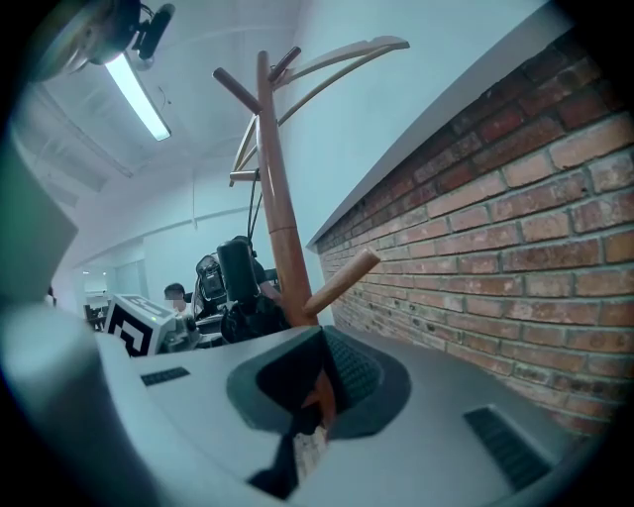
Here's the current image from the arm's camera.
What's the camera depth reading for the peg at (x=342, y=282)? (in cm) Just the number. 12.0
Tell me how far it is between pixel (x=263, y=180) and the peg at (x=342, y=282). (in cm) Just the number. 14.7
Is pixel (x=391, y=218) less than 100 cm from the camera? yes
